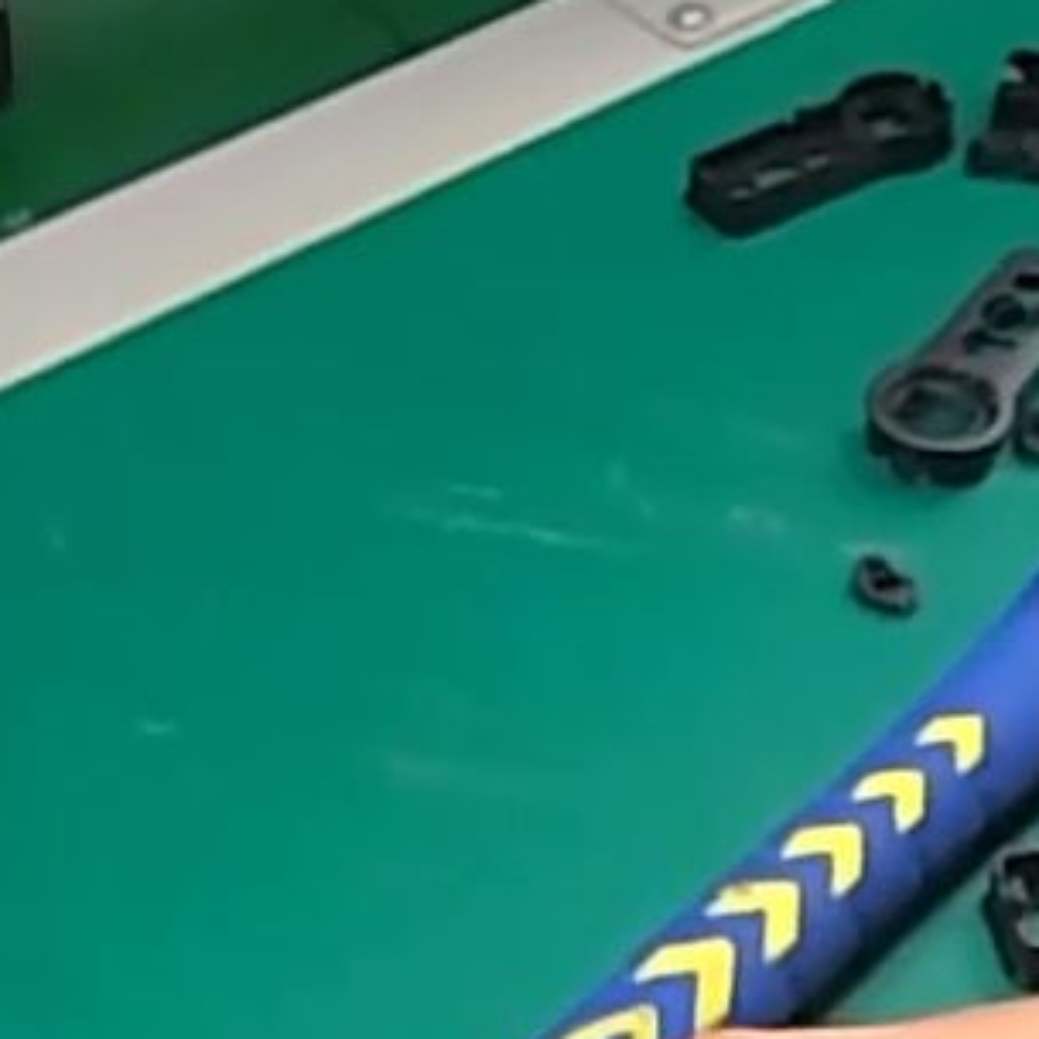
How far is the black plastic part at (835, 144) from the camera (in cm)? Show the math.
Edges: (685, 204), (951, 103)
True size ≈ 5.5 cm
Apparent size = √((951 − 685)² + (204 − 103)²) = 285 px
Focal length ≈ 2250 px
Depth = focal length × true size ÷ apparent size = 2250 × 5.5 ÷ 285 = 43.4 cm
